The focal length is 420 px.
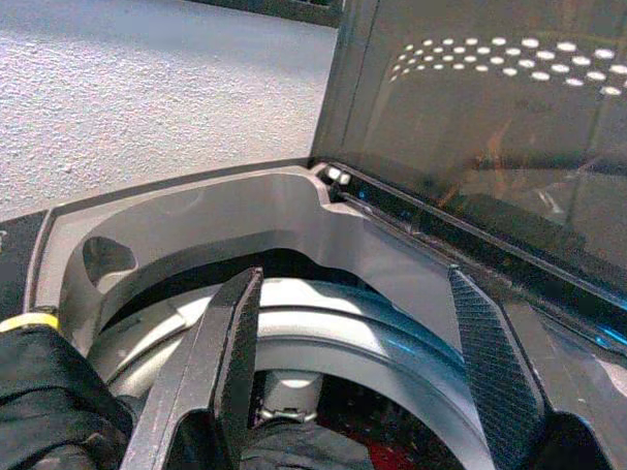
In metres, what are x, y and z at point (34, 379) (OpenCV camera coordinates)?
(-0.123, 0.064, 0.183)

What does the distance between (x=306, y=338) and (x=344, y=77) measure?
0.277 meters

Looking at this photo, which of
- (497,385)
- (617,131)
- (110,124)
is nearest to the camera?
(497,385)

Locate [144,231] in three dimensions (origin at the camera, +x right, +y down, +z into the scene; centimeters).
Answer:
(-14.9, -0.3, 36.6)

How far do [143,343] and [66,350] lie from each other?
6.51 inches

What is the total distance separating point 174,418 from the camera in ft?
0.218

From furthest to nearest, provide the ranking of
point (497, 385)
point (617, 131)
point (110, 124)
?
point (110, 124)
point (617, 131)
point (497, 385)

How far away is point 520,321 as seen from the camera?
0.082 meters

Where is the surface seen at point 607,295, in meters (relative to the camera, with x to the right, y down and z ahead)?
(0.185, 0.038, 0.259)

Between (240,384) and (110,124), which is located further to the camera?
(110,124)

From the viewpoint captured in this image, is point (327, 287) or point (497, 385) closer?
point (497, 385)

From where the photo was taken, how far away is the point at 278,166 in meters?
0.458

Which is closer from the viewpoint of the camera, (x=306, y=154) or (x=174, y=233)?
(x=174, y=233)

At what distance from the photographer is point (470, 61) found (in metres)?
0.327

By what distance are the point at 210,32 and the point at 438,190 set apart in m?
0.345

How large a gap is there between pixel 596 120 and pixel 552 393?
26.3 centimetres

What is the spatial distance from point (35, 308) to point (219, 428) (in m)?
0.222

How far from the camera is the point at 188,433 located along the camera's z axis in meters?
0.068

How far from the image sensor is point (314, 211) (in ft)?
1.373

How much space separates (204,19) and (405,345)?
0.440 m

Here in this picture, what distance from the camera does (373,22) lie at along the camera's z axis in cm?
39.0

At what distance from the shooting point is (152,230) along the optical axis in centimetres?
37.1

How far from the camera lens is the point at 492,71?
1.030ft
